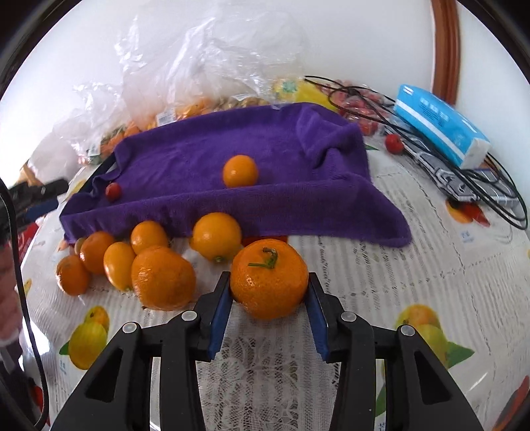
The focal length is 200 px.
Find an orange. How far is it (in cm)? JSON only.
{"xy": [269, 276], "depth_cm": 9.6}
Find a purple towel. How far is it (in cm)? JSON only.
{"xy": [313, 187], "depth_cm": 12.9}
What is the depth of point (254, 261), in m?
0.101
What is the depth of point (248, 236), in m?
0.153
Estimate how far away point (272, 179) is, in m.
0.190
